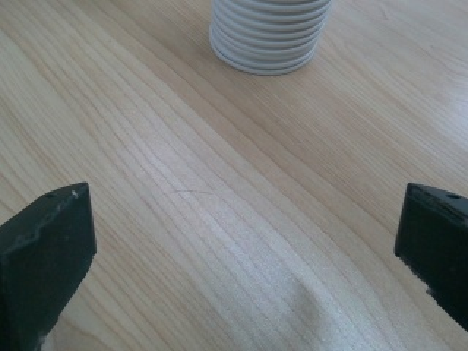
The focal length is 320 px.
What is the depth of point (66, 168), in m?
0.159
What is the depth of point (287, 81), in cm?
19.8
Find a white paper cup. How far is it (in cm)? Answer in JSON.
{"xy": [265, 31], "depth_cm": 17.4}
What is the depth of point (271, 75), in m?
0.200
